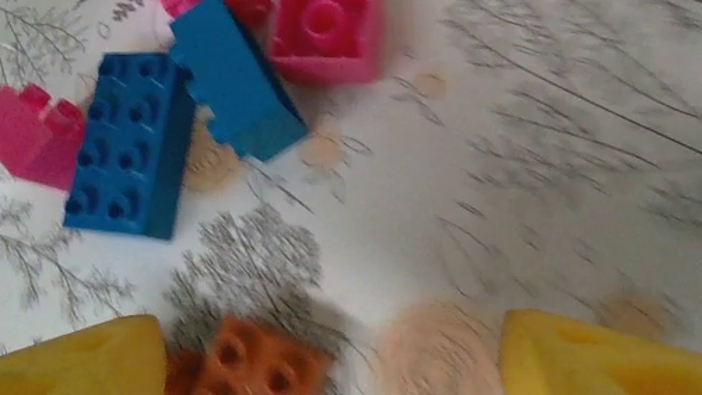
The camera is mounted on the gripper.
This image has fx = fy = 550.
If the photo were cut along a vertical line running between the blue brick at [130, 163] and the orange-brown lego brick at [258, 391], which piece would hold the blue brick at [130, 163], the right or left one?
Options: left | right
left
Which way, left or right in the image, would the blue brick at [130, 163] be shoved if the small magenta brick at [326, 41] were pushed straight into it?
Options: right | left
left
